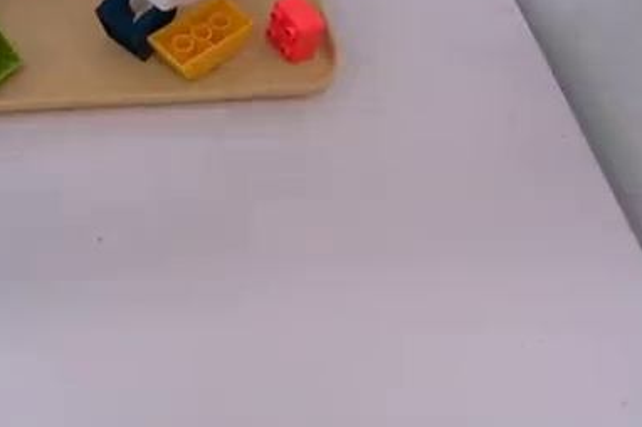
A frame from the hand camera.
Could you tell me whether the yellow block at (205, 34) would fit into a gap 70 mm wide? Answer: yes
